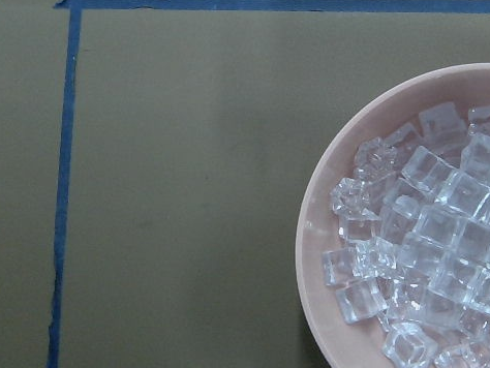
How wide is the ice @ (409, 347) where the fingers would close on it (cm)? 3.0 centimeters
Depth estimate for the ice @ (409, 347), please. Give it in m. 0.296 meters
